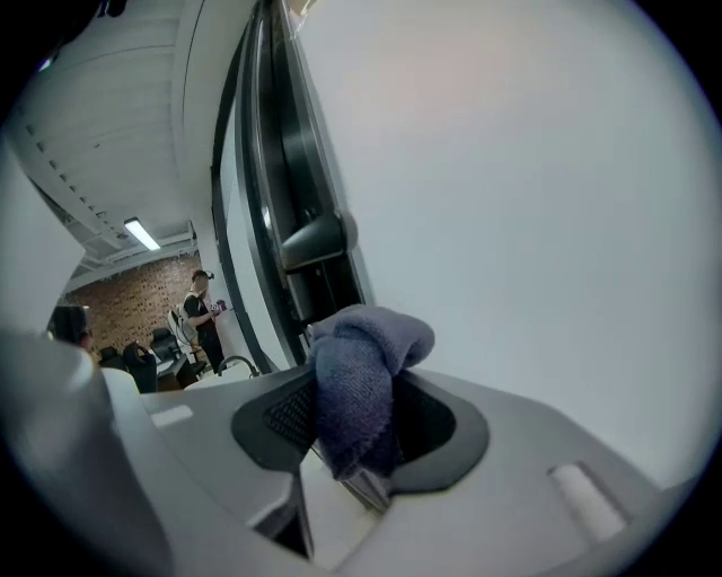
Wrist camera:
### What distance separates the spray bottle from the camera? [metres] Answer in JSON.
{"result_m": null}

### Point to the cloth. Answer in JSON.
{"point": [354, 382]}

